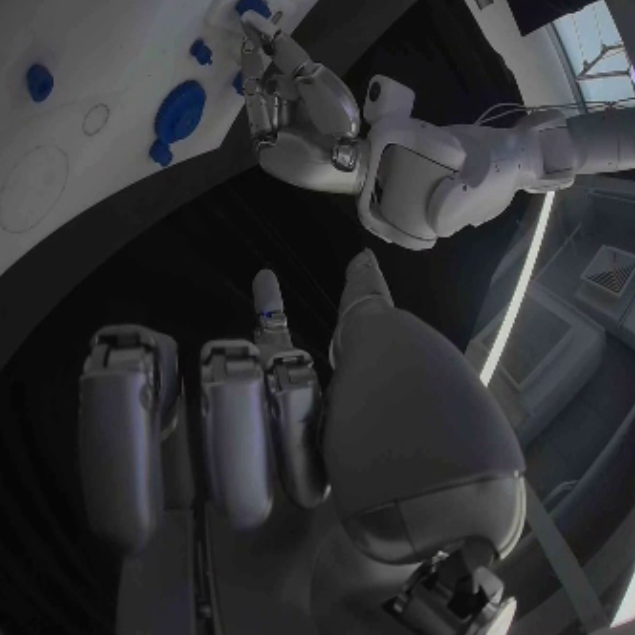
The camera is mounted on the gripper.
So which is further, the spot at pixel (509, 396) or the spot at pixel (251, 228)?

spot at pixel (509, 396)

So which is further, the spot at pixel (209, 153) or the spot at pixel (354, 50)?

spot at pixel (354, 50)

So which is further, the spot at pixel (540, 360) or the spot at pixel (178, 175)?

spot at pixel (540, 360)

